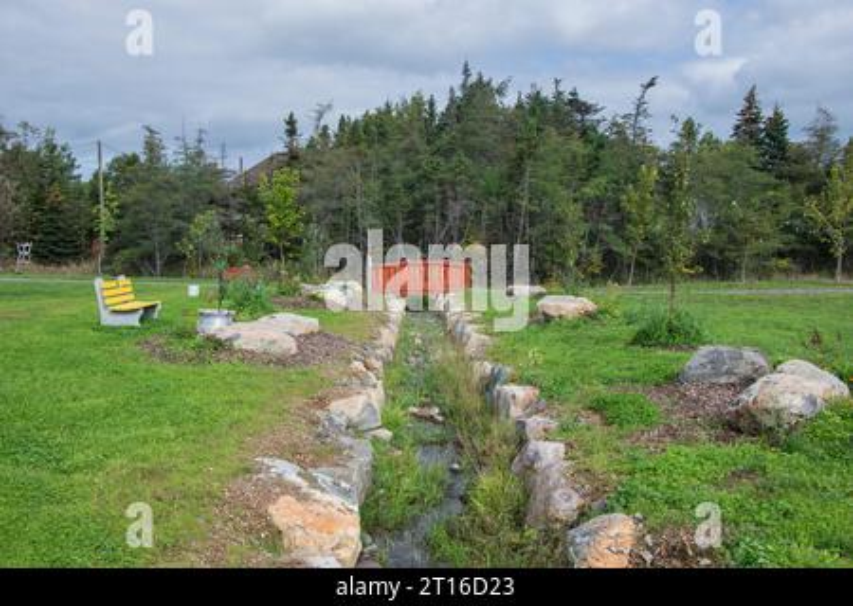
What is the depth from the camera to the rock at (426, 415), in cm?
803.9
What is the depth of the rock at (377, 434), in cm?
672.5
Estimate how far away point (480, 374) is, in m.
9.102
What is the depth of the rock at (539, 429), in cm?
621.9
